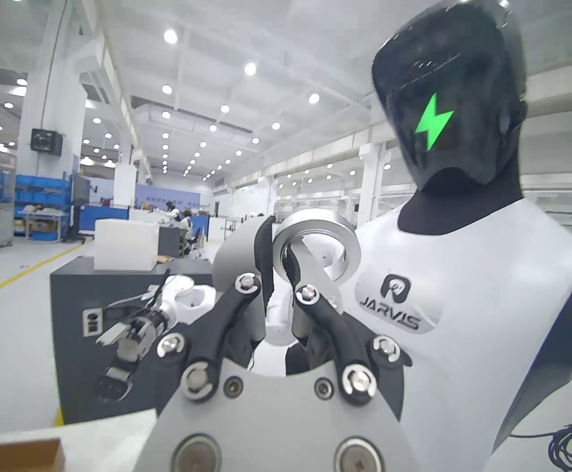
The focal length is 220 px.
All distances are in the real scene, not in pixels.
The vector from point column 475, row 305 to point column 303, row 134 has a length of 7.2 metres.
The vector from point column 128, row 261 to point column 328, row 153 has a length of 6.8 metres.
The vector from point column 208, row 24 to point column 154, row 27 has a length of 1.1 metres.
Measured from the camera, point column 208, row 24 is 3.6 metres away.
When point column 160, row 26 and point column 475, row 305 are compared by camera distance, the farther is point column 160, row 26.
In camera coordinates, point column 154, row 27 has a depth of 3.7 metres.
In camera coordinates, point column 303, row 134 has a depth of 6.5 metres.
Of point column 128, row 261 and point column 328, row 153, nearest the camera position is point column 128, row 261.
